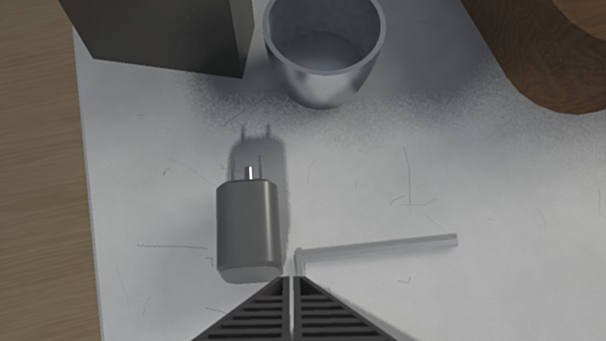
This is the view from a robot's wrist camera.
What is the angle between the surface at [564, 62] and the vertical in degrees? 0 deg
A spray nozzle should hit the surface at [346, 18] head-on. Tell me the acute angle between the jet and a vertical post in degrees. 80 deg
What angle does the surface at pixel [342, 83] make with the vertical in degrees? 5 deg
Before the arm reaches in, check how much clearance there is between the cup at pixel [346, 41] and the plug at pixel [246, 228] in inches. 1.6 inches
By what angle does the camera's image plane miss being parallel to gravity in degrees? 66 deg
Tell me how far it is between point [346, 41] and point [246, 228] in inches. 5.1 inches
